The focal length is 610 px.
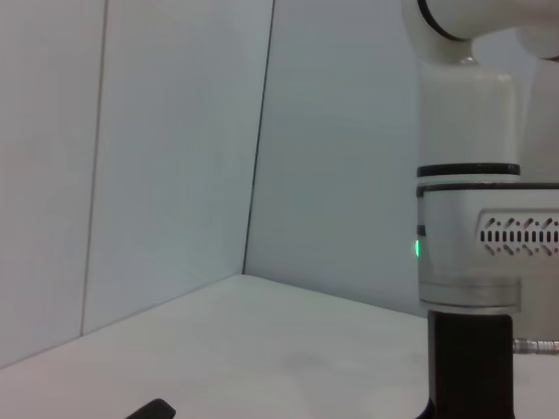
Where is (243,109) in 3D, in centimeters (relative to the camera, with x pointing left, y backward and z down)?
(5.3, -91.5, -15.1)

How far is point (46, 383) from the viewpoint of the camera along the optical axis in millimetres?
560

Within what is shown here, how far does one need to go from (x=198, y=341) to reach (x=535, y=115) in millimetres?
763

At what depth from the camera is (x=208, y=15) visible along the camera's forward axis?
2.567 ft

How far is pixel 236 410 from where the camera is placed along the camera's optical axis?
56.0 centimetres

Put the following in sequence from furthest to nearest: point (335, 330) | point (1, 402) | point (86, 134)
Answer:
1. point (335, 330)
2. point (86, 134)
3. point (1, 402)

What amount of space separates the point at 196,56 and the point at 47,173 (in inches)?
11.01

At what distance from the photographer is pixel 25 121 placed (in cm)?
53.8

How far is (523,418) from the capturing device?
62.6cm

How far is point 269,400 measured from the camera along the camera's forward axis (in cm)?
58.7

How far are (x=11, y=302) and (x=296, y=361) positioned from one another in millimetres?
302

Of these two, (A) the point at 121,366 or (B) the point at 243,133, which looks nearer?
(A) the point at 121,366

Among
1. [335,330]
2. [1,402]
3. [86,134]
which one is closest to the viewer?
[1,402]

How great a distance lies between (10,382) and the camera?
552mm

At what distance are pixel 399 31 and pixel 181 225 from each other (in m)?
0.419

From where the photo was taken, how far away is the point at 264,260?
99.0 centimetres

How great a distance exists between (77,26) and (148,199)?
22.2 centimetres

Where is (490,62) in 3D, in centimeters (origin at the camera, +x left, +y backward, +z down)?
(-29.2, -86.2, -20.4)

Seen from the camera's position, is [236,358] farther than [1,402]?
Yes

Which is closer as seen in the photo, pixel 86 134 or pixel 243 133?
pixel 86 134

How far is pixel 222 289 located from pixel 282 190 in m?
0.186

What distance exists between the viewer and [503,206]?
0.399 metres

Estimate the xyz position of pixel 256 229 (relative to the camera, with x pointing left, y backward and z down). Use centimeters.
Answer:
(3.7, -99.1, 3.3)
